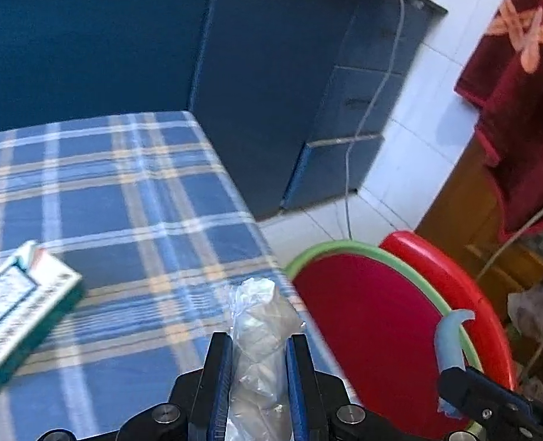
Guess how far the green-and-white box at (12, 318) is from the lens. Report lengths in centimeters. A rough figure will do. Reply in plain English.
Close to 16 centimeters.
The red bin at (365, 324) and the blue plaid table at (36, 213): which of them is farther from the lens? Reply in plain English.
I'd go with the red bin.
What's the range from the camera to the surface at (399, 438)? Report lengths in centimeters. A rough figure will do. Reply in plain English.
About 7 centimeters.
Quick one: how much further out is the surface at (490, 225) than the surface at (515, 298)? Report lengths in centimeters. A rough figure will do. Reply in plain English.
Around 43 centimeters, I think.
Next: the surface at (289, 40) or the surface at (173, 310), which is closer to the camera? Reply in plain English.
The surface at (173, 310), by the look of it.
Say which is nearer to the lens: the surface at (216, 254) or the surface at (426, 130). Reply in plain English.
The surface at (216, 254) is closer to the camera.
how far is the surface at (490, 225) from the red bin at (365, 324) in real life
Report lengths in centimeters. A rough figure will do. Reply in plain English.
69 centimeters
